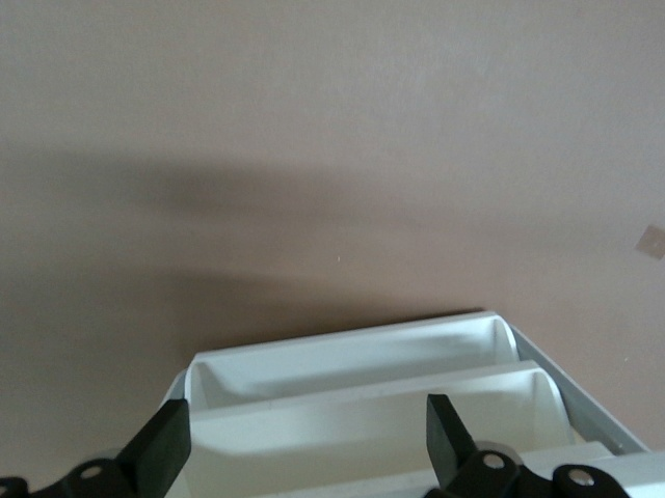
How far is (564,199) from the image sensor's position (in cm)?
32.2

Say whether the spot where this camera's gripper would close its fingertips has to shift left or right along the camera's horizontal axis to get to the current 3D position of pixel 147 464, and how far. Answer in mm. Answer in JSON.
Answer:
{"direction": "left", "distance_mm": 45}

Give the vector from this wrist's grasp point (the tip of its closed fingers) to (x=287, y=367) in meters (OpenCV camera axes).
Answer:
(-0.029, 0.031, 0.163)

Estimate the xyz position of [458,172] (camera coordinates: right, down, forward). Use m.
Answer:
(0.094, -0.062, 0.309)

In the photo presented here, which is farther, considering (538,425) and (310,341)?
(310,341)

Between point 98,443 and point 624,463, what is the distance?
39.3 centimetres

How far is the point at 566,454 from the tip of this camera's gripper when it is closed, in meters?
0.141

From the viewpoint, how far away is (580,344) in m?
0.366

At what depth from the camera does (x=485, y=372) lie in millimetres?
268

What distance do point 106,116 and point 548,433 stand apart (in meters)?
0.366

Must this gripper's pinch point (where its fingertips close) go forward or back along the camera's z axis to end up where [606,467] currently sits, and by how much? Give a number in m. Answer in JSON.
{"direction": "forward", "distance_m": 0.033}

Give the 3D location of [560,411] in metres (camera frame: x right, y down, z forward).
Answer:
(0.140, 0.098, 0.248)

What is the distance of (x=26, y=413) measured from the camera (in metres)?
0.339

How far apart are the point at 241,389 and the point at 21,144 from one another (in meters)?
0.239

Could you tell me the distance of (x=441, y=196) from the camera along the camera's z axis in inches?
12.33

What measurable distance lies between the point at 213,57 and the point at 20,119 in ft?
0.453

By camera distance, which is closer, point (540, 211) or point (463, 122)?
point (463, 122)

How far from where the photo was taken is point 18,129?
0.273 metres

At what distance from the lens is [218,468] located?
0.880 feet

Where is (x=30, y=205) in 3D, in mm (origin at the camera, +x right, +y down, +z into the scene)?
(-221, -35, 289)

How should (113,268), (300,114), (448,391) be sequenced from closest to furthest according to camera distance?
(448,391)
(300,114)
(113,268)

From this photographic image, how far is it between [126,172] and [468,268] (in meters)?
0.274

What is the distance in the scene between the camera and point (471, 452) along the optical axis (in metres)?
0.113

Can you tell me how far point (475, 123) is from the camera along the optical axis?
0.980ft

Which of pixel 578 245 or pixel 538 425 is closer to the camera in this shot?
pixel 538 425

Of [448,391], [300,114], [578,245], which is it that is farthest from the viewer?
[578,245]

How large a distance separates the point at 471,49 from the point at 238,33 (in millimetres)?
162
